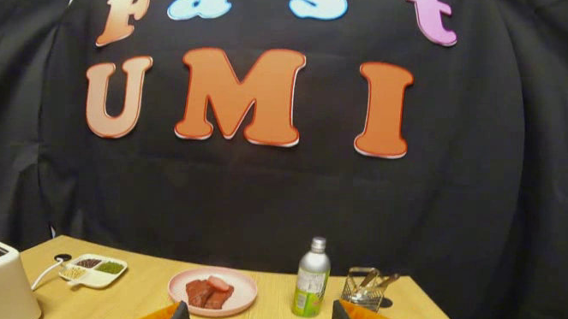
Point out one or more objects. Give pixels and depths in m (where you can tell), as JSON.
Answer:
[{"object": "green-labelled bottle", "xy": [312, 279], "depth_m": 0.484}, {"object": "small wire holder", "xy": [366, 287]}, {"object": "divided condiment dish", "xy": [96, 269], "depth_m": 0.527}, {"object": "pink plate", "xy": [243, 294], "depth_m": 0.547}]

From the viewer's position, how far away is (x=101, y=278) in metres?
0.496

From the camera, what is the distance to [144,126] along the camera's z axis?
0.830 metres

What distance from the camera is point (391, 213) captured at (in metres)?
0.783

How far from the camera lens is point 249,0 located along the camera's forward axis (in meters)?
0.811

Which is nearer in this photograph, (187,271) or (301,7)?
(187,271)

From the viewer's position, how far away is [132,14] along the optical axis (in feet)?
2.770

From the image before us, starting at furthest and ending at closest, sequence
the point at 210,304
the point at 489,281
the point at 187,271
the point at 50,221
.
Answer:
the point at 50,221
the point at 489,281
the point at 187,271
the point at 210,304

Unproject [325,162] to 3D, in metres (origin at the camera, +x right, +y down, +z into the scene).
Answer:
(0.119, 0.007, 0.792)

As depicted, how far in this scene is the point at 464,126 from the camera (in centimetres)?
76.7

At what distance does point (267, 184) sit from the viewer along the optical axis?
2.634ft

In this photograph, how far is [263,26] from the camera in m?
0.804

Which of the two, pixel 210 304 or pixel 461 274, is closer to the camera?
pixel 210 304

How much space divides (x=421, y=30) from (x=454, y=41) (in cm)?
14.1

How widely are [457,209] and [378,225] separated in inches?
11.09

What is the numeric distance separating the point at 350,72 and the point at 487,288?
1010 millimetres

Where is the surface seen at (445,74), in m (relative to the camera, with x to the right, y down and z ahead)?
(0.525, -0.332, 0.775)

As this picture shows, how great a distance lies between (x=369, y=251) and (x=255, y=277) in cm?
36.2
